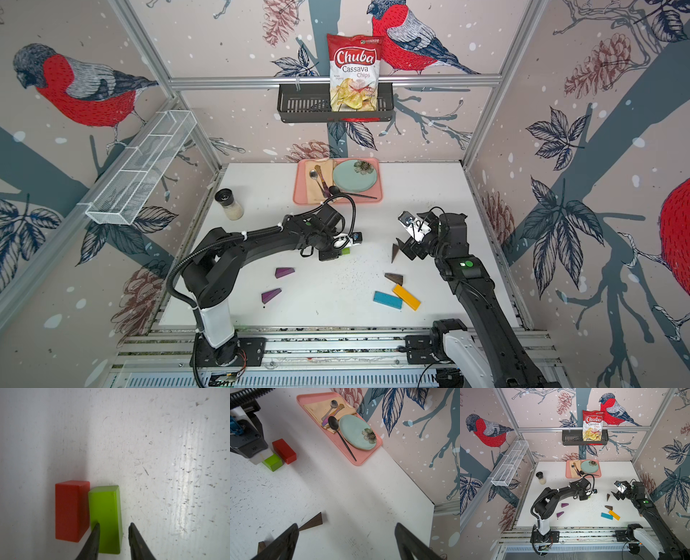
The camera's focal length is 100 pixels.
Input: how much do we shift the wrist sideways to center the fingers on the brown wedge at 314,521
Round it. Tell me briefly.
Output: Best guess: 8 centimeters to the left.
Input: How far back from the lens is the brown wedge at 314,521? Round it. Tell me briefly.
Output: That's 22 centimeters.
